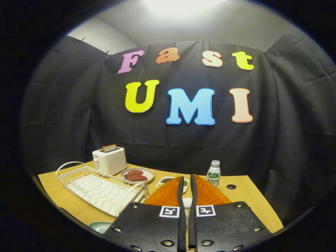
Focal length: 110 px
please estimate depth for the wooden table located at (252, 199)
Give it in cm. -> 28.2 centimeters
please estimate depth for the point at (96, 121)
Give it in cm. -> 95.0 centimeters
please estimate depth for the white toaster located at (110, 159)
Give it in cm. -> 57.5 centimeters
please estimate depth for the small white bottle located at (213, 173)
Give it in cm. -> 39.6 centimeters
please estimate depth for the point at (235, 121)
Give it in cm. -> 68.1 centimeters
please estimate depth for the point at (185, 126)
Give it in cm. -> 77.6 centimeters
